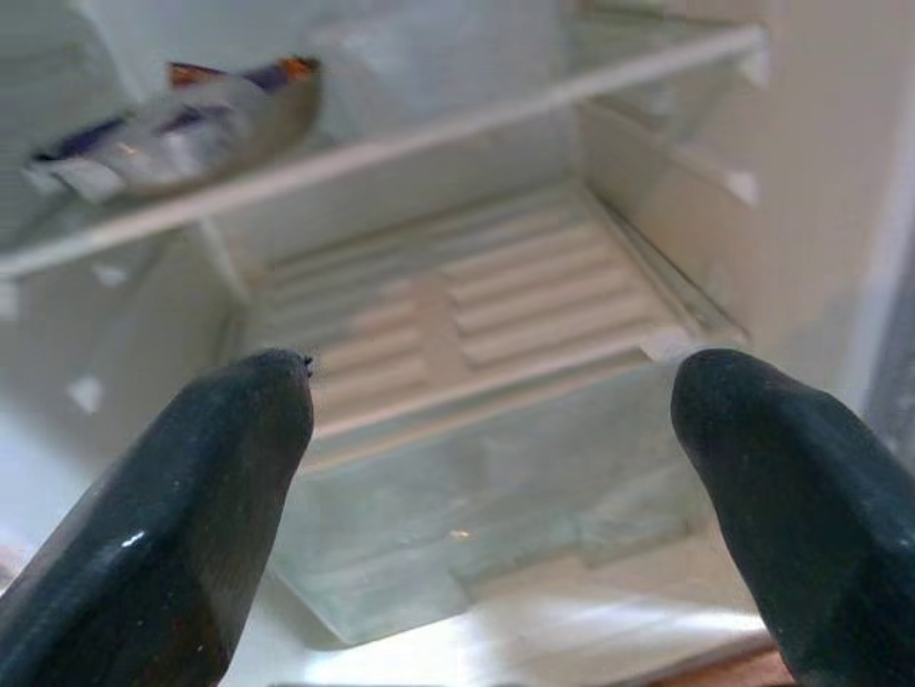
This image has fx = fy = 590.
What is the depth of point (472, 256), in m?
0.477
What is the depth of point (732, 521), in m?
0.085
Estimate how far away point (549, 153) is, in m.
0.544
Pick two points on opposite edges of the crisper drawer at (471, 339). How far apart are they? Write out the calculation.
Physical size ≈ 31.0 cm
Edge pixels: (435, 219), (537, 559)
Size in pixels = √((537 − 435)² + (559 − 219)²) = 355 px
